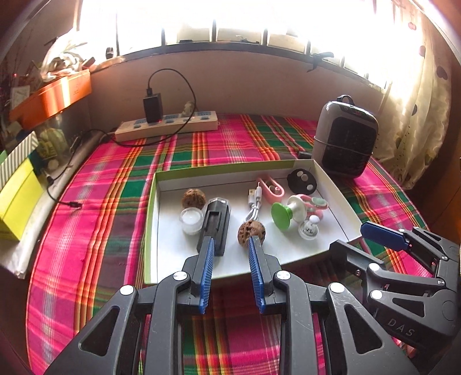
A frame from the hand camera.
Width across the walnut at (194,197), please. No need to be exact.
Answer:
3 cm
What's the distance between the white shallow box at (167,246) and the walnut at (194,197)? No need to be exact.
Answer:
6 cm
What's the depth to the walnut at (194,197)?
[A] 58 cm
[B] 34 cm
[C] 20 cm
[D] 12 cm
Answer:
C
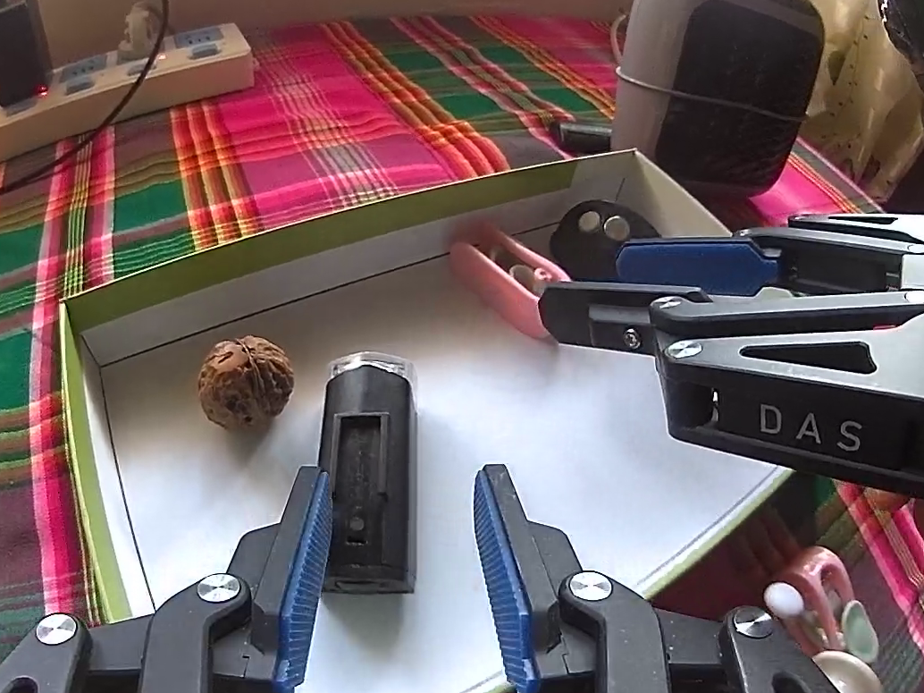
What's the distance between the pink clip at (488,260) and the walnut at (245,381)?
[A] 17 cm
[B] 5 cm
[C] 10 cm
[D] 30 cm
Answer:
C
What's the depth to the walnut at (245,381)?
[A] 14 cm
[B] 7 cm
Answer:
A
